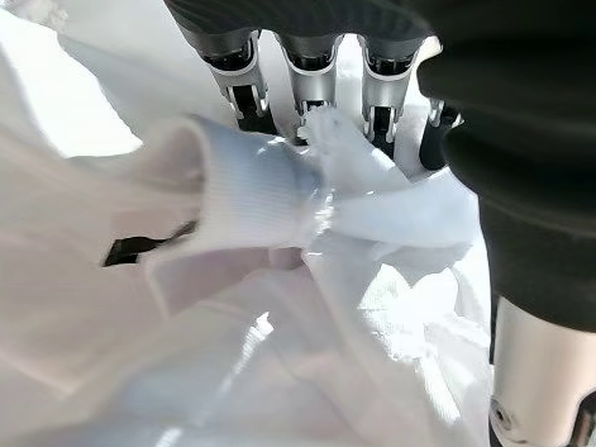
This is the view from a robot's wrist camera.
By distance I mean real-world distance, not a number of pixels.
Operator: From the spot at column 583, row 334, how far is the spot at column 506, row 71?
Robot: 4.2 centimeters
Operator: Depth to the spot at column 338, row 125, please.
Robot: 13.8 centimeters
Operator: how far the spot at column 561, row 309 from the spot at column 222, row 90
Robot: 12.2 centimeters
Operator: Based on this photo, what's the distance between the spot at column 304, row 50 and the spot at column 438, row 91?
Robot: 7.5 centimeters
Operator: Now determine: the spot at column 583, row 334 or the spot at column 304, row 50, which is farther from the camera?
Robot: the spot at column 304, row 50
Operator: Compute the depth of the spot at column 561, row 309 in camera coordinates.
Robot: 5.7 centimeters
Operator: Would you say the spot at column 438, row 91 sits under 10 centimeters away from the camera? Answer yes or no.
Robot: yes
